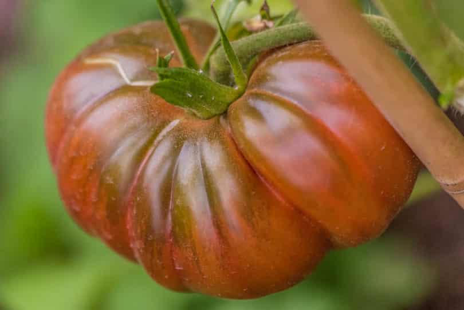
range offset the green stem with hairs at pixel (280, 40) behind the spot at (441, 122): 0.034 metres
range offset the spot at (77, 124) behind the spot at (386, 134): 0.035 metres
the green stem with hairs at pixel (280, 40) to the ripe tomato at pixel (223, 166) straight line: 0.037 metres
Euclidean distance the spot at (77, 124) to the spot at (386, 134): 0.092 metres
